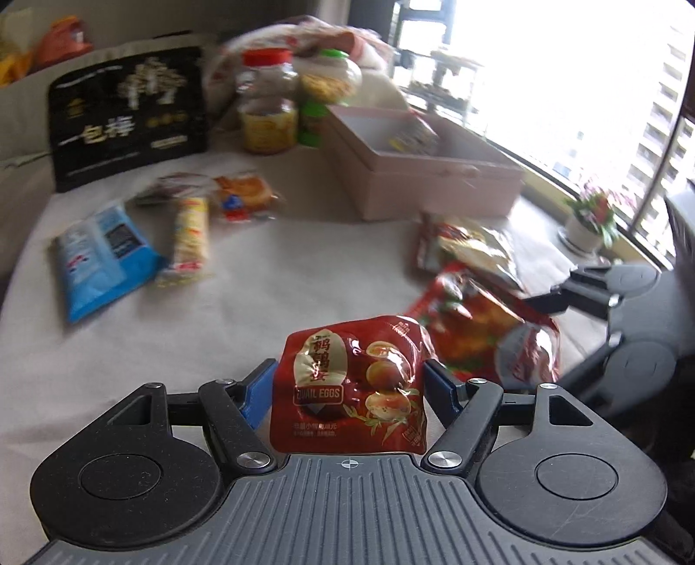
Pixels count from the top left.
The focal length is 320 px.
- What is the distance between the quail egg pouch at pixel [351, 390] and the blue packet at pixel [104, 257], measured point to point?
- approximately 22.6 centimetres
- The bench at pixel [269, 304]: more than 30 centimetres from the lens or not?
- no
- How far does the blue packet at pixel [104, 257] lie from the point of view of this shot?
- approximately 21.0 centimetres
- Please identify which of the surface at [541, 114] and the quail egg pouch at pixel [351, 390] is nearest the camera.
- the quail egg pouch at pixel [351, 390]
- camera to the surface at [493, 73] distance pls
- approximately 178.6 centimetres
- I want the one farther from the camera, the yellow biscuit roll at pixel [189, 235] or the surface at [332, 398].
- the yellow biscuit roll at pixel [189, 235]
